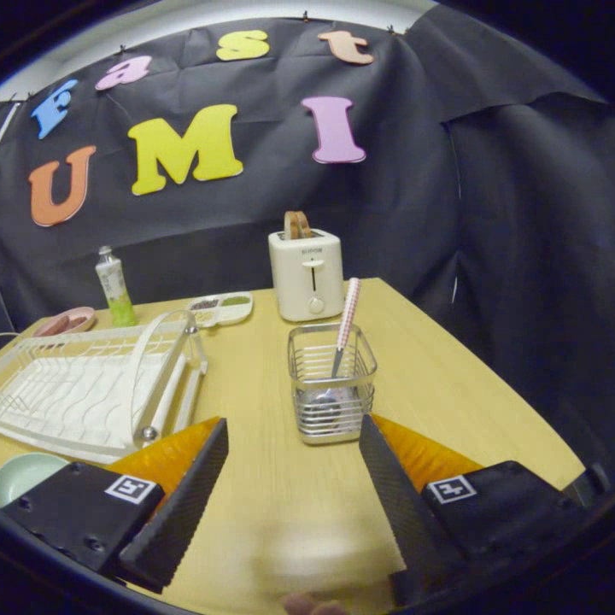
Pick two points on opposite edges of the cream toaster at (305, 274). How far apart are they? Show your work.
Physical size: about 12.2 cm
Edge pixels: (273, 278), (342, 271)
Size in the image = sqrt((342 - 273)^2 + (278 - 271)^2) = 69 px
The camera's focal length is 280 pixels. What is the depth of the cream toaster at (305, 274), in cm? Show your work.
Distance from the camera = focal length * physical size / size in the image = 280 * 12.2 / 69 = 49.5 cm
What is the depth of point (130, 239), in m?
0.689
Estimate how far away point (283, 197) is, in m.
0.714
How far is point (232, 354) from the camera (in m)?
0.413
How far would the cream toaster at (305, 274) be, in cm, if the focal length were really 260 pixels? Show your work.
Distance from the camera = focal length * physical size / size in the image = 260 * 12.2 / 69 = 46.0 cm
